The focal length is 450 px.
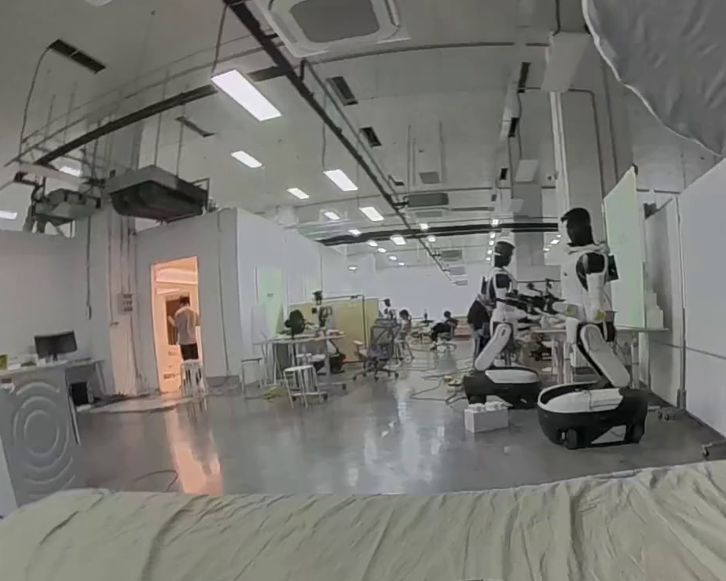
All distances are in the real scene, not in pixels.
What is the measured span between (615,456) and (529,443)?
0.630m

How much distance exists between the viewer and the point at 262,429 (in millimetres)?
4211

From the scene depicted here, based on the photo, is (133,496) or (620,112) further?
(620,112)

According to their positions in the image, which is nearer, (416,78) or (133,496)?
(133,496)

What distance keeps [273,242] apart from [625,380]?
6524 mm

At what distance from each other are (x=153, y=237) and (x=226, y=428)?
463.2cm

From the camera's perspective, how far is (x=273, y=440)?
12.338 ft

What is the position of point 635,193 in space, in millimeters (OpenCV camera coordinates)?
(2234, -951, 3310)

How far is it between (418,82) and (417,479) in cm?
614.6

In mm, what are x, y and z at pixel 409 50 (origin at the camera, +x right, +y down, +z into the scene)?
(476, -3635, 6259)

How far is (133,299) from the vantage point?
755.4 centimetres

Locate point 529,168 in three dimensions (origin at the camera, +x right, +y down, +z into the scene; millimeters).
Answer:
(2668, -2153, 7084)

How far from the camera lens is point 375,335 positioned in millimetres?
6846

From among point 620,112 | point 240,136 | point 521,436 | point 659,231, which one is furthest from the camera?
point 240,136

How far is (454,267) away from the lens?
7183 mm

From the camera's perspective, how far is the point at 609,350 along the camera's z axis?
2.547 metres

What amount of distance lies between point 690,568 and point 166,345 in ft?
26.302

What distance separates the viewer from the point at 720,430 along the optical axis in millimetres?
2048

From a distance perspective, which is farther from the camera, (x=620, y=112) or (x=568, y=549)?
(x=620, y=112)

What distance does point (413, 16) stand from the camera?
5325 millimetres

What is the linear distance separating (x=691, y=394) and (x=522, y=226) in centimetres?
473.5

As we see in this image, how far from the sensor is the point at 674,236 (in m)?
2.947

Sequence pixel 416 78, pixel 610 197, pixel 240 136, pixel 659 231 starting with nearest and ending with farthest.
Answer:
pixel 659 231
pixel 610 197
pixel 416 78
pixel 240 136
